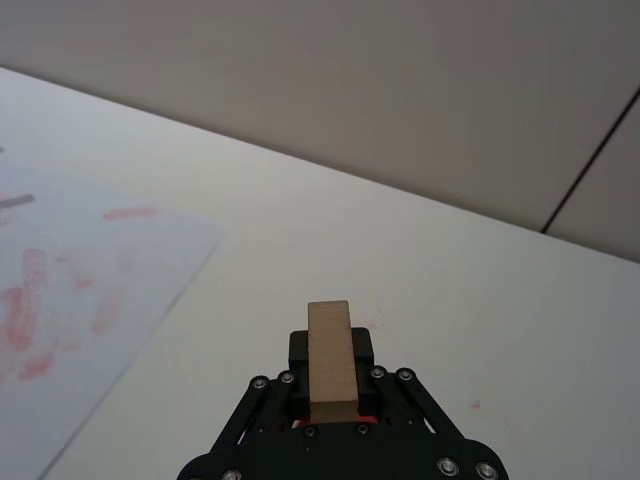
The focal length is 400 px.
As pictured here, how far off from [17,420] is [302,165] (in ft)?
1.018

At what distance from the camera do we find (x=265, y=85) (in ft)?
1.294

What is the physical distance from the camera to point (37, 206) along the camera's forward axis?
0.320m

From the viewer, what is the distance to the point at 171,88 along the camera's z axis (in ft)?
1.416

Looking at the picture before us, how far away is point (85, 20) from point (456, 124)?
39.5 centimetres

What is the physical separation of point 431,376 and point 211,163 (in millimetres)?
286

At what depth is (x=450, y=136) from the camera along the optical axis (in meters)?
0.369

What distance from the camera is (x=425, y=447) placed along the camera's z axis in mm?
102

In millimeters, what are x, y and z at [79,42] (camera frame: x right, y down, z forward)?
(-262, -218, 430)

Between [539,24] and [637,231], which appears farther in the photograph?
[637,231]

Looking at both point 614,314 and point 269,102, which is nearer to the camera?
point 614,314

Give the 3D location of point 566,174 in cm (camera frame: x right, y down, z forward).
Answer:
(22.7, -6.0, 35.6)

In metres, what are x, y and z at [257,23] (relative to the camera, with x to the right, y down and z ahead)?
(-0.055, -0.198, 0.357)

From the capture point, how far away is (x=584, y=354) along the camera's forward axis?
0.294 metres

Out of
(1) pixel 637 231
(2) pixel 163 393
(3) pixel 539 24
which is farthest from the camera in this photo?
(1) pixel 637 231

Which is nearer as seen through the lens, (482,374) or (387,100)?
(482,374)

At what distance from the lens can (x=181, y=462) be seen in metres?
0.198

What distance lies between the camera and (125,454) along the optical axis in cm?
19.6

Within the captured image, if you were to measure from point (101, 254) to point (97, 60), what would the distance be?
27.1cm

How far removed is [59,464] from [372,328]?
0.636ft

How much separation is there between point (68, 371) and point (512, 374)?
0.282 m

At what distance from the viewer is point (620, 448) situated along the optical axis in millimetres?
243

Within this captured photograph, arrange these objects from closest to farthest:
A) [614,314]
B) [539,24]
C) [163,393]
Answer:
[163,393] → [539,24] → [614,314]
